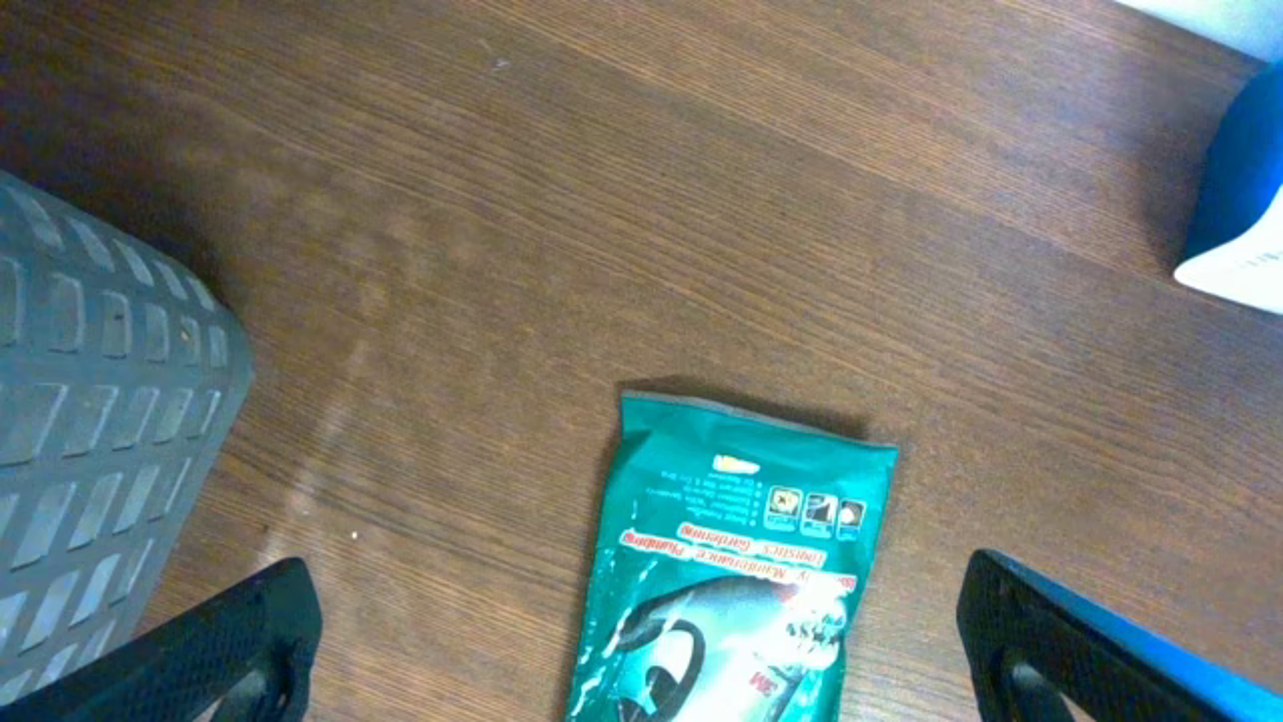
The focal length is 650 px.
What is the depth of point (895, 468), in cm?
34.2
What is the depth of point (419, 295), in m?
0.337
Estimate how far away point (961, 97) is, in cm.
36.2
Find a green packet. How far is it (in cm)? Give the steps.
Location: (746, 494)
Edge pixels: (597, 552), (857, 602)
Apparent size = √((857 - 597)² + (602 - 552)²) = 265 px
Real size ≈ 12.8 cm
Distance from the camera = focal length × real size / apparent size = 650 × 12.8 / 265 = 31.4 cm
